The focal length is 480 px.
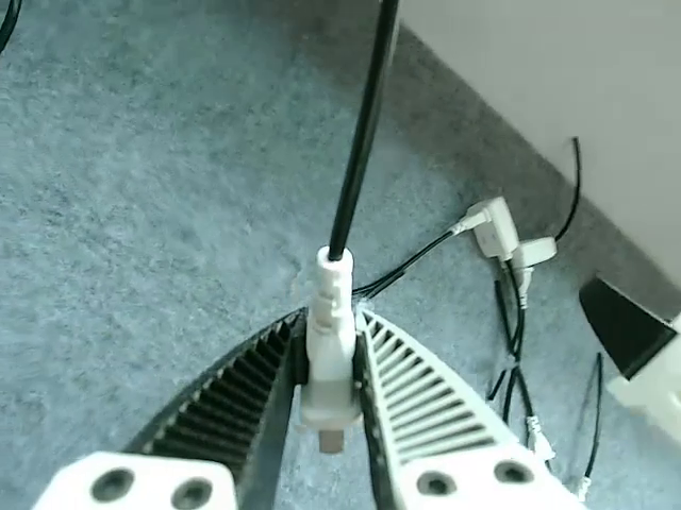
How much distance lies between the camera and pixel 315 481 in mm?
332

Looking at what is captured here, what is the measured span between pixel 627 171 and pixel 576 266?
0.106m

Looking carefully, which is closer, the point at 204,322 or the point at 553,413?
the point at 204,322

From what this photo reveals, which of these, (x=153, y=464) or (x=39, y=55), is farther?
(x=39, y=55)

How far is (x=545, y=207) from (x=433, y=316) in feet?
0.615

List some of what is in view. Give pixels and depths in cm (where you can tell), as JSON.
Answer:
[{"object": "grey carpet", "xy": [128, 191], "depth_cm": 29.7}, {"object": "black cord", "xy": [362, 129]}, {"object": "white plug", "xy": [327, 366], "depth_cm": 11.9}]

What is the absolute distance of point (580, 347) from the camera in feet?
1.622

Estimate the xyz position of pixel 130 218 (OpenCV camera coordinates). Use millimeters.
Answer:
(-129, -23, 296)

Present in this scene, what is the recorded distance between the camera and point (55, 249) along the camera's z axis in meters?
0.274

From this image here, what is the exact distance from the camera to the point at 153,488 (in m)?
0.069

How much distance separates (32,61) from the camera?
281 millimetres

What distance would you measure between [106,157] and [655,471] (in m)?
0.624

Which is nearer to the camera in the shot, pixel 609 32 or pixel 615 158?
pixel 609 32

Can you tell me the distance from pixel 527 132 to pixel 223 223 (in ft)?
1.067

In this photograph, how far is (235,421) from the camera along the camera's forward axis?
0.089m

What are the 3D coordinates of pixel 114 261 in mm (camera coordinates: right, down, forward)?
(-135, 3, 288)

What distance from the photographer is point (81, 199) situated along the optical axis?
28.4 centimetres

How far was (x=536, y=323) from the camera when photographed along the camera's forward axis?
0.466 metres
